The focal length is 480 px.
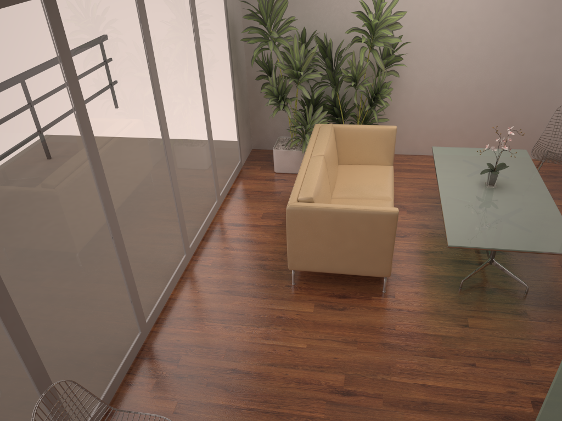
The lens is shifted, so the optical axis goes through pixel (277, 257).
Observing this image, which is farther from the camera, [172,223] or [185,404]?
[172,223]

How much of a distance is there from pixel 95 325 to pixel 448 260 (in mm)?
3074

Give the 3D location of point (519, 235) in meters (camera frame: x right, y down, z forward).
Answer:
(1.86, -0.17, 3.73)

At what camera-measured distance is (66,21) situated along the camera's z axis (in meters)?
2.55

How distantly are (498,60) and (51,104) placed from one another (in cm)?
494

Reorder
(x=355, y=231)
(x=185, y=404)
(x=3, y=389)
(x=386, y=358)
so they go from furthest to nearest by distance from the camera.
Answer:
(x=355, y=231)
(x=386, y=358)
(x=185, y=404)
(x=3, y=389)

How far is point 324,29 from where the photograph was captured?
5.63 m

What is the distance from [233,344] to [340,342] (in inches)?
32.1

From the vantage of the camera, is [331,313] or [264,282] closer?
[331,313]

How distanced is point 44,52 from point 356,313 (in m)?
2.77

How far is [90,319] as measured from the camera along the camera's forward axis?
2.99 metres

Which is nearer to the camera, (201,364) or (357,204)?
(201,364)

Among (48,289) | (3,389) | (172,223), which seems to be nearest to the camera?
(3,389)

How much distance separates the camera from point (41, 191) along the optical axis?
2.45 meters

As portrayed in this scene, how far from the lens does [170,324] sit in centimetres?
391

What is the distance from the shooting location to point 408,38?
18.1 ft

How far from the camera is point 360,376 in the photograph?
11.1ft

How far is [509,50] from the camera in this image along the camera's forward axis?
17.7 feet

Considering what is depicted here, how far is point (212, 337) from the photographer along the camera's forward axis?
12.4ft

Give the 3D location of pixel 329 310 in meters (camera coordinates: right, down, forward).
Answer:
(0.42, 0.43, 3.97)

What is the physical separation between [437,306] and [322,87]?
2867mm

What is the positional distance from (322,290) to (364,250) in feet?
1.75

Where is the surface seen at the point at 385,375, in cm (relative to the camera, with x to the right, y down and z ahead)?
(76, 83, 340)
